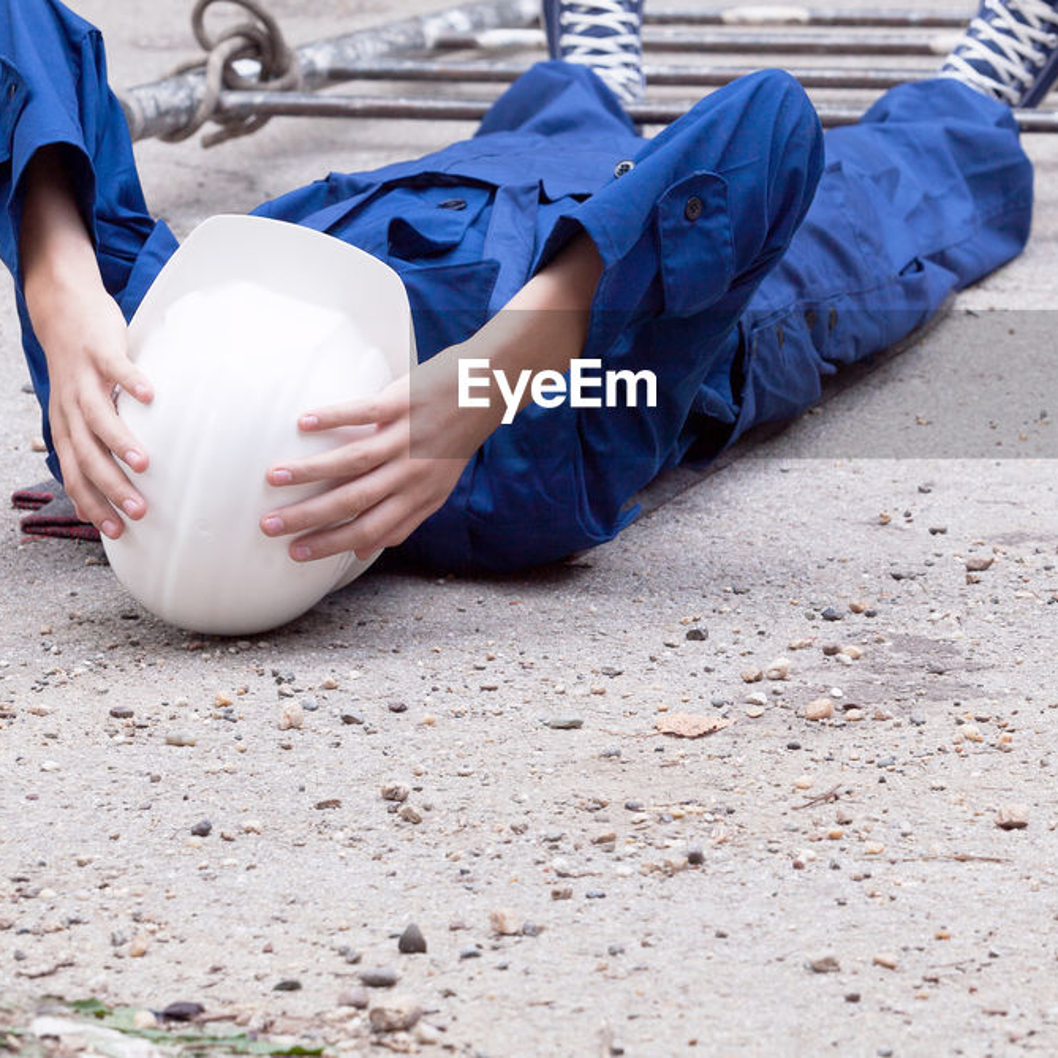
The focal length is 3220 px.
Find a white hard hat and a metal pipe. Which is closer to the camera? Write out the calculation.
White hard hat: pixel (244, 415), depth ≈ 222.7 cm
Metal pipe: pixel (829, 114), depth ≈ 310.4 cm
Comparison: 222.7 < 310.4
Closer to the camera: white hard hat
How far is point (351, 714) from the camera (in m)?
2.218
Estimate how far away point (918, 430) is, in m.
2.680
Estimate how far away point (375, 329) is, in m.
2.280
